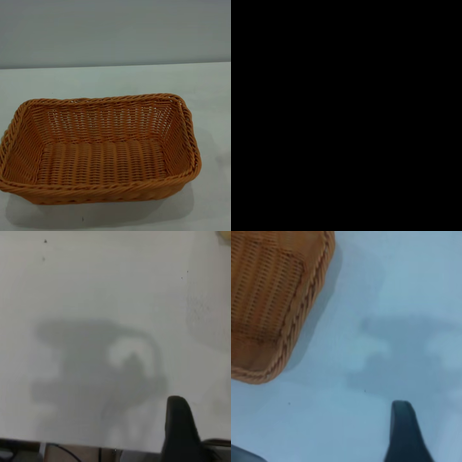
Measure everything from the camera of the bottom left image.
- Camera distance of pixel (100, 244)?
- I'd estimate 35.2 cm.
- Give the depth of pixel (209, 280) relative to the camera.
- About 36.1 cm from the camera.
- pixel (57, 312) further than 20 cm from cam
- yes
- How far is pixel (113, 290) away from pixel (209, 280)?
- Around 11.8 cm.
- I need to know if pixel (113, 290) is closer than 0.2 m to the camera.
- no
